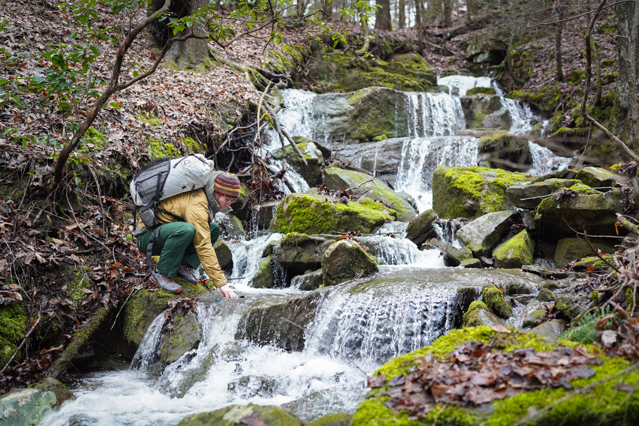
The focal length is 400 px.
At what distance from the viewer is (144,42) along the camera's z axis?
12.5 meters

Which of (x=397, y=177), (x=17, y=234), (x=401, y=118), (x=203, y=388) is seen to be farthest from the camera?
(x=401, y=118)

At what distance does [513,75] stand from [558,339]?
17.4 m

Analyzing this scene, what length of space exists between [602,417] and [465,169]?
827cm

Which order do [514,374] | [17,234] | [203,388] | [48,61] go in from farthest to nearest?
[48,61] > [17,234] > [203,388] > [514,374]

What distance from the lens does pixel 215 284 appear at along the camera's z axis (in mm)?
4234

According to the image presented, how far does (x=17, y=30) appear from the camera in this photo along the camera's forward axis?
883cm

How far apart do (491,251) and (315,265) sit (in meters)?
3.10

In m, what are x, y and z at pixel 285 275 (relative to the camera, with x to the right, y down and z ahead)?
(-0.57, 1.06, 6.82)

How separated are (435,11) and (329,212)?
23.6 metres

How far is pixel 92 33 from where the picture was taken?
15.5ft

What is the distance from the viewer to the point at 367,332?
439cm

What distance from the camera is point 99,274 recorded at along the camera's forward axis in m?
4.98

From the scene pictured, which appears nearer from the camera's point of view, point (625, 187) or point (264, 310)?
point (264, 310)

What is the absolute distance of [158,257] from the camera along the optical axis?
5.64 meters

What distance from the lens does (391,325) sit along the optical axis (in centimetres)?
438

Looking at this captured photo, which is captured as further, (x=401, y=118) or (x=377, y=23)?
(x=377, y=23)

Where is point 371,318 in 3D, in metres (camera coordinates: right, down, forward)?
(0.58, 1.16, 4.44)

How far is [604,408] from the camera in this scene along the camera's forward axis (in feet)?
5.85

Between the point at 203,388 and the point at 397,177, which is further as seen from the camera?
the point at 397,177

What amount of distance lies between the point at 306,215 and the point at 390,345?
145 inches

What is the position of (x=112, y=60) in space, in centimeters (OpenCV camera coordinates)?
(-481, -354, 934)

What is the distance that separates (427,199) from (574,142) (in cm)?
469
